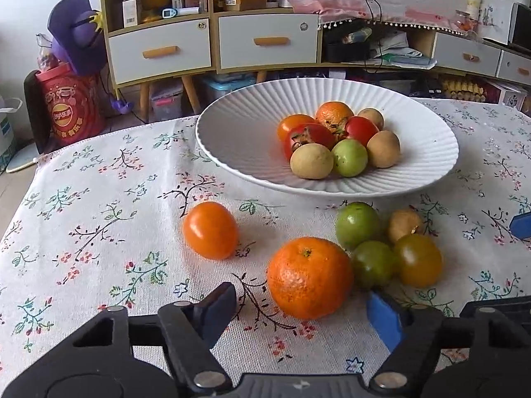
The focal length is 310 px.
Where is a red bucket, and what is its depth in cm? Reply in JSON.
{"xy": [70, 96], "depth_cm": 83.4}
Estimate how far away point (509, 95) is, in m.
1.309
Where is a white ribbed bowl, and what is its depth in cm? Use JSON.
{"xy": [235, 130], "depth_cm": 23.8}
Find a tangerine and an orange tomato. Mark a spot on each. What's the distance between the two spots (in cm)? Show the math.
Tangerine: pixel (309, 273), depth ≈ 13.3 cm
Orange tomato: pixel (210, 232), depth ≈ 16.4 cm
Difference in the image plane ≈ 5.6 cm
Depth difference = 16.4 - 13.3 = 3.1 cm
Distance = √(difference in the image plane² + depth difference²) = √(5.6² + 3.1²) = 6.4 cm
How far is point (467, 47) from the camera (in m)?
1.106
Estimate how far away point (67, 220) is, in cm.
19.6
